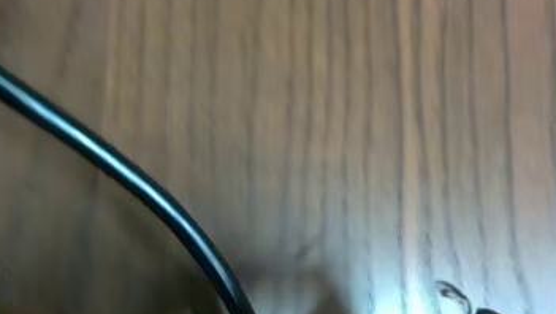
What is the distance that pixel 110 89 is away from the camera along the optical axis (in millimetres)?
110

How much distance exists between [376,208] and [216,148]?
0.041 meters

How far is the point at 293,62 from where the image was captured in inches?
4.95

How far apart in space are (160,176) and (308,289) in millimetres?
42

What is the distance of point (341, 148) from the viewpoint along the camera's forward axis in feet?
0.413

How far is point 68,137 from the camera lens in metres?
0.102

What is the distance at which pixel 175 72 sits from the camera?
0.378 feet

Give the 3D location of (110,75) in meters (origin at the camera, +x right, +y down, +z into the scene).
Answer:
(-0.037, -0.018, 0.110)

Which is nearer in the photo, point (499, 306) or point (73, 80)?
point (73, 80)

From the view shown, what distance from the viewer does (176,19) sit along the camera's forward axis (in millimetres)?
117

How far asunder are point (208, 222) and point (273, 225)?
0.049 feet

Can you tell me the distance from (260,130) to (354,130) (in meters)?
0.024

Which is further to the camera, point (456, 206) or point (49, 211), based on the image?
point (456, 206)

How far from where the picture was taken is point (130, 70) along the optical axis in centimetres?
11.2

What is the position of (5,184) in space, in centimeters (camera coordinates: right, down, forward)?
(-5.6, 0.6, 9.9)

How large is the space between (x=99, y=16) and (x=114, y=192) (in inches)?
1.55

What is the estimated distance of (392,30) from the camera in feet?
0.447

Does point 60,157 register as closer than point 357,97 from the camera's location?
Yes

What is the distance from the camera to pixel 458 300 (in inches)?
5.08

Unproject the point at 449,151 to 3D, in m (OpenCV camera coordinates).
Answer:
(0.042, -0.001, 0.136)

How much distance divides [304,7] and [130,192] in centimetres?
6.2
